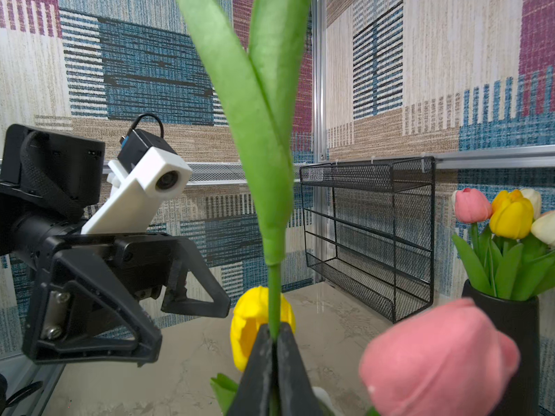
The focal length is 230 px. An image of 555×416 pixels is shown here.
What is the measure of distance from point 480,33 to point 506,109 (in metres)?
0.135

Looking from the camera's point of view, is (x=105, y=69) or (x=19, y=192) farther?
(x=105, y=69)

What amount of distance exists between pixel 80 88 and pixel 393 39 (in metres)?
0.740

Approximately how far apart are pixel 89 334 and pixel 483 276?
0.424 metres

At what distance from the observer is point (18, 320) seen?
53.2 cm

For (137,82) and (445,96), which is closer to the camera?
(445,96)

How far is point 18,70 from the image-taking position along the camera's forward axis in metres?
0.483

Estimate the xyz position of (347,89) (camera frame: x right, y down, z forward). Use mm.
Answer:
(210, -334, 706)

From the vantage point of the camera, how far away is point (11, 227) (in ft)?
0.702

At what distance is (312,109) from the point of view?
820mm

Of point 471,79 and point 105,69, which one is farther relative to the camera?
point 105,69

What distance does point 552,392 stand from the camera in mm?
390

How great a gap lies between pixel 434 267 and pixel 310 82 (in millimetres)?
640

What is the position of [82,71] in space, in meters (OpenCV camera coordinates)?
(-0.449, -0.295, 0.530)

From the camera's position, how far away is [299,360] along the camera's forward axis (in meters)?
0.074

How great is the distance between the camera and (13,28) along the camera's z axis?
0.472 m

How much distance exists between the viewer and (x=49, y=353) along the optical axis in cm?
14.1
